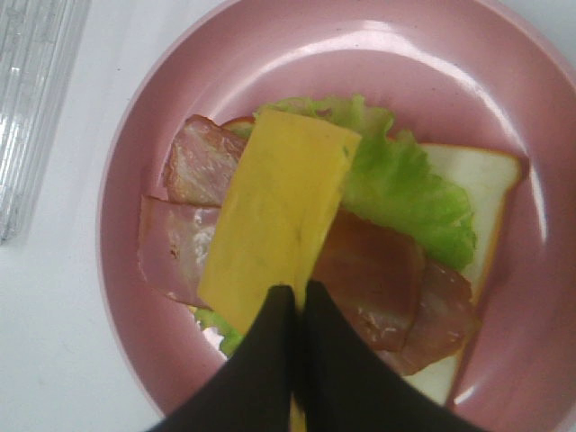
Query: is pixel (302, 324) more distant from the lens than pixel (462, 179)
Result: No.
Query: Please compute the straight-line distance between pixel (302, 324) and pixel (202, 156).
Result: About 10cm.
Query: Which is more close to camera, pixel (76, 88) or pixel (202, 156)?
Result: Pixel (202, 156).
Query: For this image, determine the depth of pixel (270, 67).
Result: About 21cm.
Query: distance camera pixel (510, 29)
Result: About 15cm.
